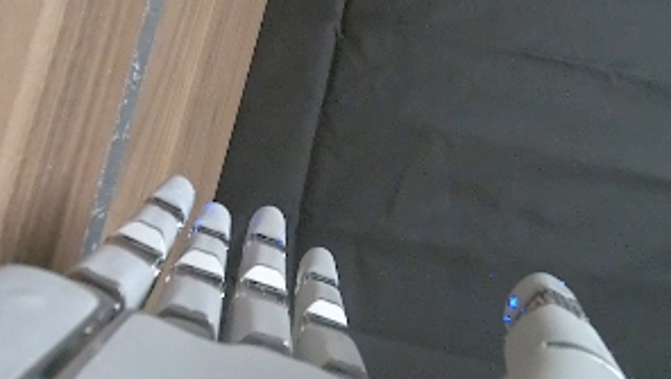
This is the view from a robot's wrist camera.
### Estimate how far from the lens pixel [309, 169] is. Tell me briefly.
The camera is 51cm from pixel [309, 169].

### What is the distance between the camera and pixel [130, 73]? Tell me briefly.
Its depth is about 24cm.

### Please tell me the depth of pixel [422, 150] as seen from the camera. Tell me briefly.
The depth is 52cm.

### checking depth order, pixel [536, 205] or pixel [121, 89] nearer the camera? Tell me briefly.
Pixel [121, 89], by the look of it.

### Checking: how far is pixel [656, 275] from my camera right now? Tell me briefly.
Depth: 53cm.

